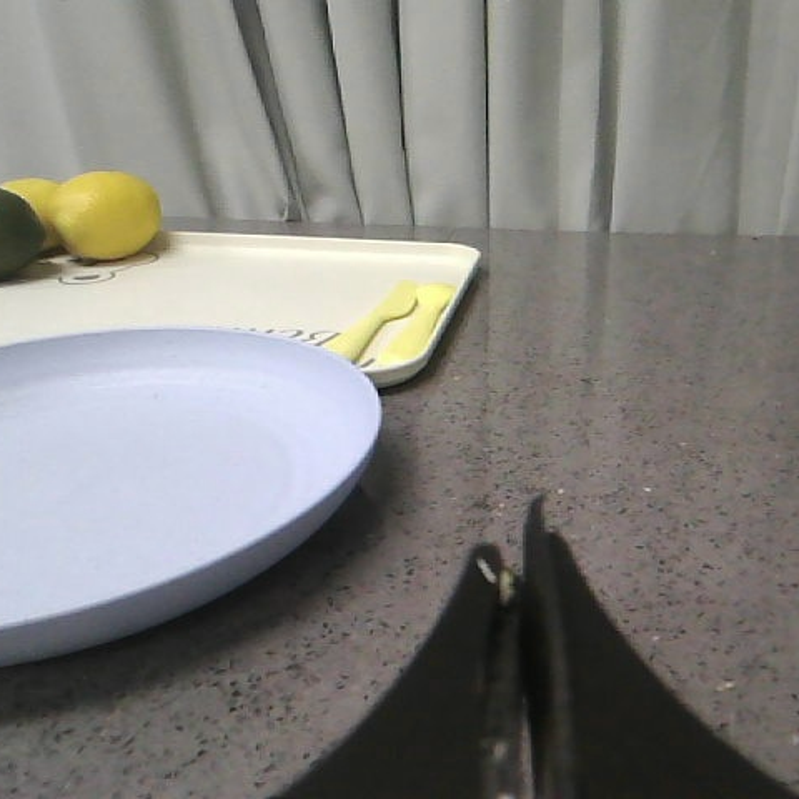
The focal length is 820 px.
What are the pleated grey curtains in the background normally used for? They are used to block light or give privacy.
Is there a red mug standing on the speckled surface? No, there isn't.
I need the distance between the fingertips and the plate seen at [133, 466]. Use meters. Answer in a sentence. That's about 0.263 m.
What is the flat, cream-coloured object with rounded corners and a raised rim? A serving tray
